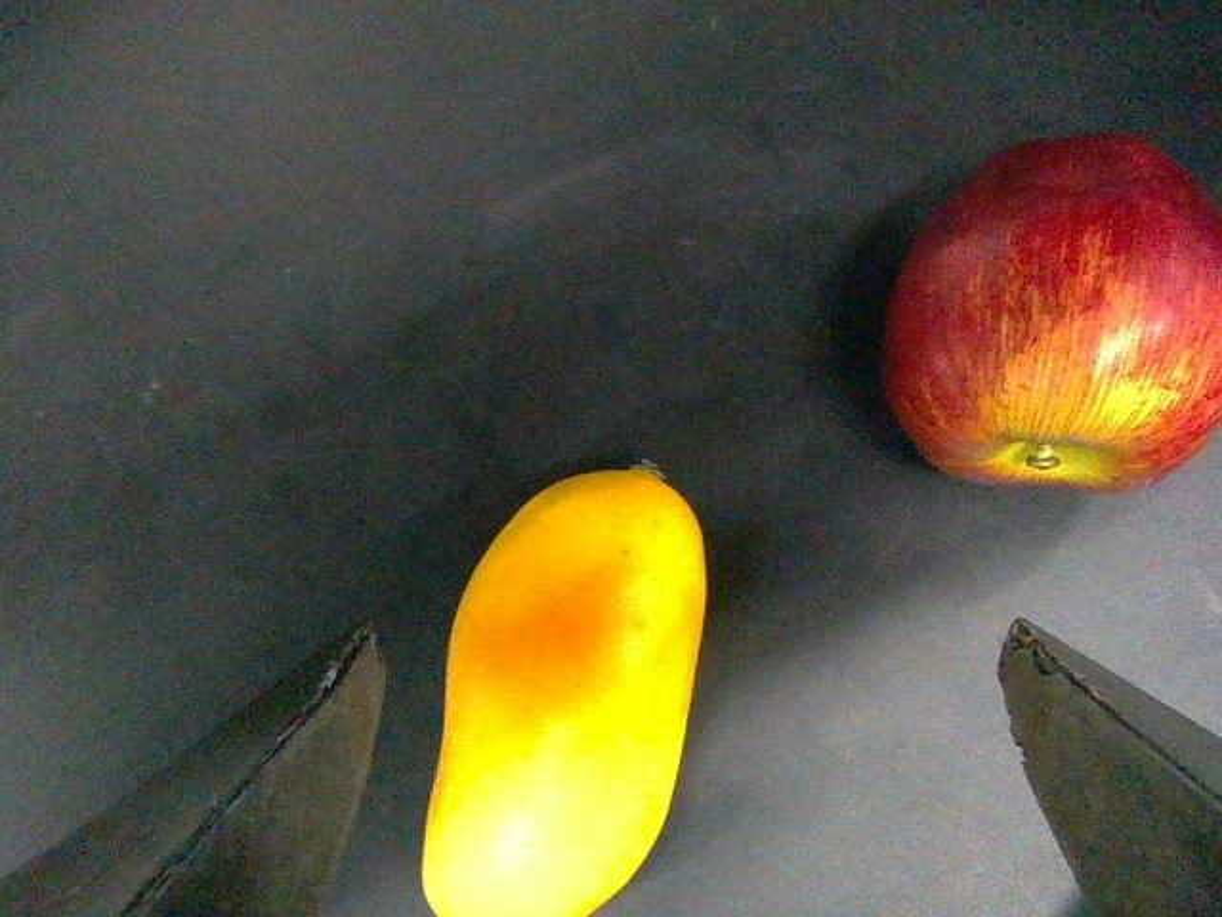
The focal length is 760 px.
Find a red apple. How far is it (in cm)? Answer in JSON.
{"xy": [1054, 339], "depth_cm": 15.0}
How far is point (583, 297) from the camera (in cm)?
24.4
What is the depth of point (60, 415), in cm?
27.3
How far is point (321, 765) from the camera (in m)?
0.08
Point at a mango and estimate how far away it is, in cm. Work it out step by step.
Position in the image: (579, 621)
Endpoints: (446, 679), (689, 711)
Span in pixels = sqrt((689 - 446)^2 + (711 - 679)^2) = 245 px
Actual span ≈ 5.8 cm
Depth = focal length * actual span / span in pixels = 760 * 5.8 / 245 = 18.0 cm
